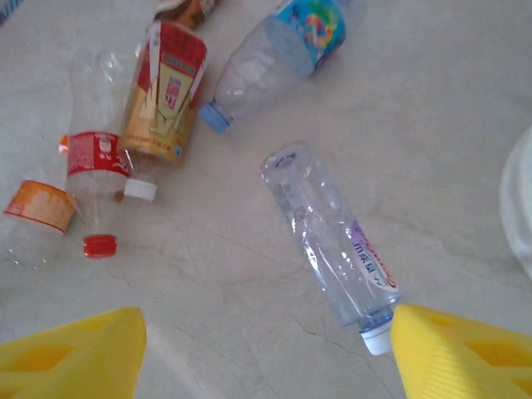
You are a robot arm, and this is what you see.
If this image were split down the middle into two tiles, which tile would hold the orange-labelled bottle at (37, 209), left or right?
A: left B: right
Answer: A
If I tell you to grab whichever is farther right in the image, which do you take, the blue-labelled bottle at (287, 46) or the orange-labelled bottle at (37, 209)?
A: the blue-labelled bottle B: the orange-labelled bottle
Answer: A
